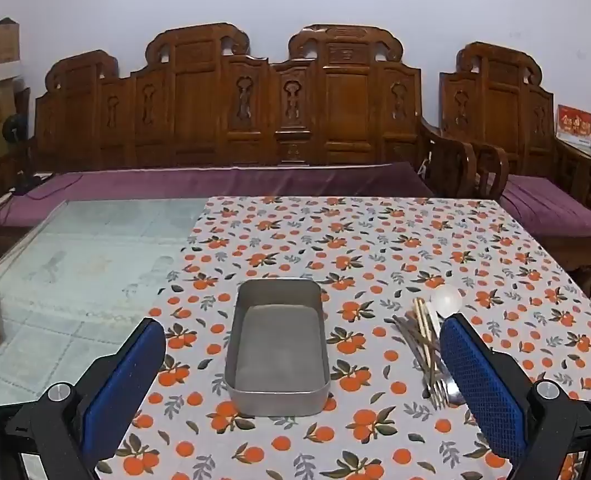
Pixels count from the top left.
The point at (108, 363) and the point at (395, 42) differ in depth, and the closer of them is the point at (108, 363).
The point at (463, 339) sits four inches from the camera.
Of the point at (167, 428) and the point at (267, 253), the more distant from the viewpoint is the point at (267, 253).
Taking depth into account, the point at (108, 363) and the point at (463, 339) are four inches apart.
